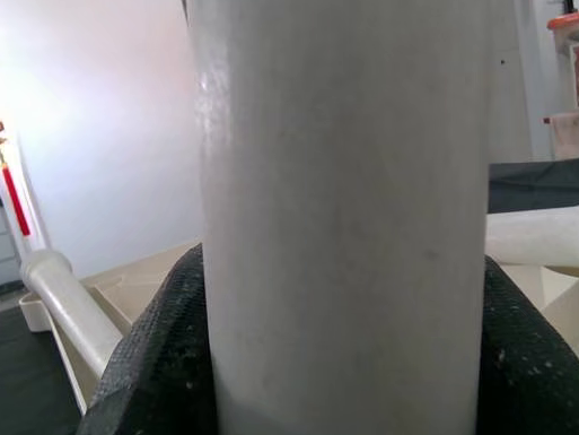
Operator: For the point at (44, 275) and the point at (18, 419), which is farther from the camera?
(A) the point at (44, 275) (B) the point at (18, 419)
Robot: (A) the point at (44, 275)
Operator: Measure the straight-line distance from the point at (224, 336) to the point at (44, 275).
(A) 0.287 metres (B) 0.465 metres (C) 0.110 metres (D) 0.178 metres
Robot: (B) 0.465 metres
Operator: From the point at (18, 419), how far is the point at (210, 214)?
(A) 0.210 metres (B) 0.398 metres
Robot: (B) 0.398 metres
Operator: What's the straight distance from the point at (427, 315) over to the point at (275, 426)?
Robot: 0.023 metres
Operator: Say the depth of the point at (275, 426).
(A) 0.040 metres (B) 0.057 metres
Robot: (B) 0.057 metres
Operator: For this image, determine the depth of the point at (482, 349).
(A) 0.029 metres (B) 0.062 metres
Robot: (B) 0.062 metres
